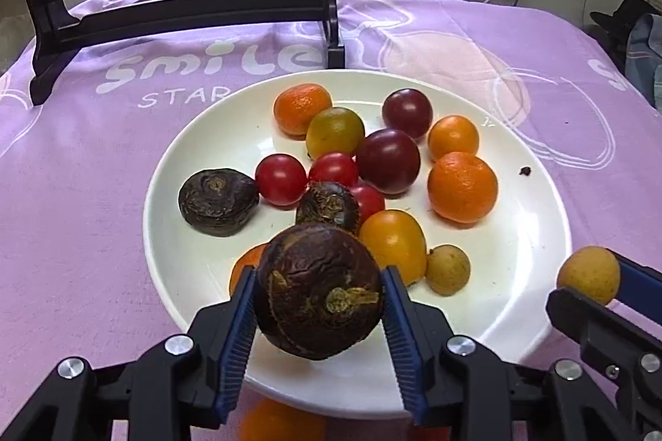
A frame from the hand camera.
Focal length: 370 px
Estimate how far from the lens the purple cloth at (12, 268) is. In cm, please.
18.6 cm
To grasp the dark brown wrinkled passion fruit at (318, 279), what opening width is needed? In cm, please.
3.8 cm
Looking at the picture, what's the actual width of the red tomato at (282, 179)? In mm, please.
29 mm
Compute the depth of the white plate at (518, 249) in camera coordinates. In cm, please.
20.4 cm
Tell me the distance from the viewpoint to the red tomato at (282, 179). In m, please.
0.215 m
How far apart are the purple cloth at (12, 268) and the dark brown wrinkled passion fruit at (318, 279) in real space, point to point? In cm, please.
23.1 cm
